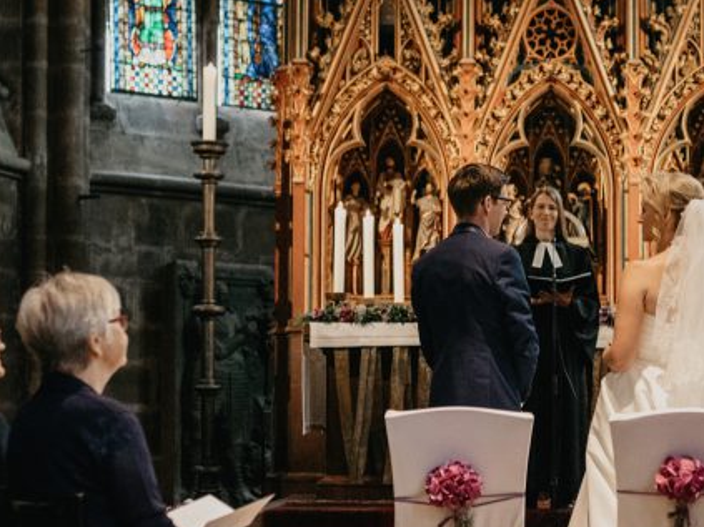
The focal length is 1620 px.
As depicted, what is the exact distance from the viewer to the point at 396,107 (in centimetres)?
962

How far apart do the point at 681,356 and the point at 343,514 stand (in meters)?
2.79

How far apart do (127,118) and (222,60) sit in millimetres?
1039

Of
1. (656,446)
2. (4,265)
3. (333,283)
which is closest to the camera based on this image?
(656,446)

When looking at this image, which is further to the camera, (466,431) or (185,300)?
(185,300)

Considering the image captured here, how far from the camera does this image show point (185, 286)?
13499mm

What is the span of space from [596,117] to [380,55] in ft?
4.25

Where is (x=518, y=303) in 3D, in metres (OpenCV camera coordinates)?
(0.60, 0.14, 5.85)

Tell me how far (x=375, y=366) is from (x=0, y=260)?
16.8ft

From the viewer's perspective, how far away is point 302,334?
8996 millimetres

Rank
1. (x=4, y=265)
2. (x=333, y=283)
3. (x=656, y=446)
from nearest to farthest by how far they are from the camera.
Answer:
(x=656, y=446) < (x=333, y=283) < (x=4, y=265)

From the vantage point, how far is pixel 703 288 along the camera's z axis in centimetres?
569

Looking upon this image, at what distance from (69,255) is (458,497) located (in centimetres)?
851

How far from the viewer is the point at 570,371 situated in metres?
7.64

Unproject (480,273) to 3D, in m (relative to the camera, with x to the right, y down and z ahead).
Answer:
(0.46, 0.04, 5.82)

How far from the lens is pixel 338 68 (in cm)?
934

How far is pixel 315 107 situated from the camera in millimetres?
9304

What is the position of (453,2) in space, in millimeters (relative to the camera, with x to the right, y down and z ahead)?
(595, -1526, 9505)

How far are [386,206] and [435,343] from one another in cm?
372

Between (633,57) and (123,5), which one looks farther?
(123,5)

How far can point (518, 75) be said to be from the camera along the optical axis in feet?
30.9

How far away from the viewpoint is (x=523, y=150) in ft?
32.2
